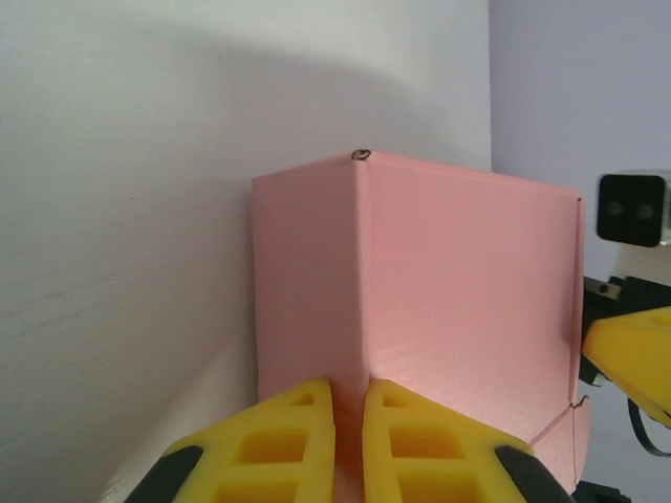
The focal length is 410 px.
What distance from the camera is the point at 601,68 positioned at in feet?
1.930

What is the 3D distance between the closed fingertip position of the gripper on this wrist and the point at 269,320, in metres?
0.030

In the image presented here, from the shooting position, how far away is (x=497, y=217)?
0.420 ft

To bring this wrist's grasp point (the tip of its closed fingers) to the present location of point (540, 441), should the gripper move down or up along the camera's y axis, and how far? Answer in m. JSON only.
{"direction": "down", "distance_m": 0.039}

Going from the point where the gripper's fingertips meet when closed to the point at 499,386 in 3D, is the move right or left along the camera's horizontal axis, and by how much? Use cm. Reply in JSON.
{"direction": "right", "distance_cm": 5.2}

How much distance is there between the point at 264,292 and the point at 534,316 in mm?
102

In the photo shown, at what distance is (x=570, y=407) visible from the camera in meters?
0.183

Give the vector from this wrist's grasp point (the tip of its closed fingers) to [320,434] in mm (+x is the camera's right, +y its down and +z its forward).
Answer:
(-4, -4, -25)

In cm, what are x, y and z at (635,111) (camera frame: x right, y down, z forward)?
(42.8, -19.7, 57.3)

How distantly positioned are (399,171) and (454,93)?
13.82 inches

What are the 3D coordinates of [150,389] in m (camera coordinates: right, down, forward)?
(-0.040, 0.030, 0.090)

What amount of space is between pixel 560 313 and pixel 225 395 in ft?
0.458

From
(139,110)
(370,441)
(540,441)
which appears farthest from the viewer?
(540,441)

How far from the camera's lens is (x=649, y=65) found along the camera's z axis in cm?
56.7

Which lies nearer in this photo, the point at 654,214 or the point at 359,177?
the point at 359,177

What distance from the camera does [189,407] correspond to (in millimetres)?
100

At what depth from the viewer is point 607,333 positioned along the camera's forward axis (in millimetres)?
142

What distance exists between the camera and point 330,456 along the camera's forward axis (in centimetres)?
6.3

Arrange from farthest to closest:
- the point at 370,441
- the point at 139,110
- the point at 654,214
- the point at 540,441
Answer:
1. the point at 654,214
2. the point at 540,441
3. the point at 139,110
4. the point at 370,441

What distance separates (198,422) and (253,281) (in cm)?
4.1

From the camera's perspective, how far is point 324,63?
160mm

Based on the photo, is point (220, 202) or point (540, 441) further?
point (540, 441)

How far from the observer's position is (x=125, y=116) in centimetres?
8.3

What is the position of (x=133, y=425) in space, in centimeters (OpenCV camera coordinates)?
(-4.2, 3.7, 8.6)

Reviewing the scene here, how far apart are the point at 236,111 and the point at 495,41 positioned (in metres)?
0.657

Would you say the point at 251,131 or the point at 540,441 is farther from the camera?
the point at 540,441

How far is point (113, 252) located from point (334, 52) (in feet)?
0.418
